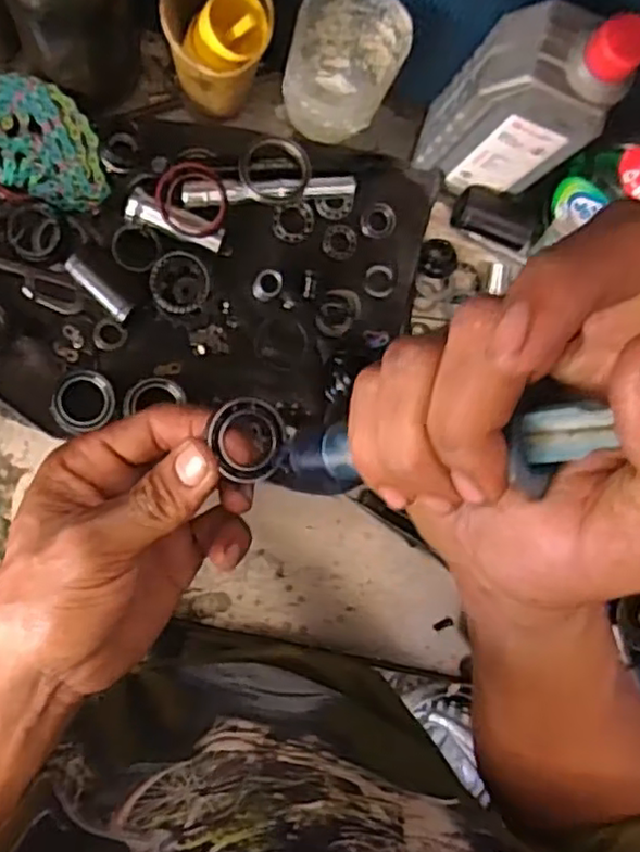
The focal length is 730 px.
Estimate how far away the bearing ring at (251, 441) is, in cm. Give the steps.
Edges: (247, 398), (247, 485)
Physical size ≈ 3.3 cm
Apparent size = 485 - 398 = 87 px
Distance = focal length · physical size / apparent size = 730 · 3.3 / 87 = 27.7 cm
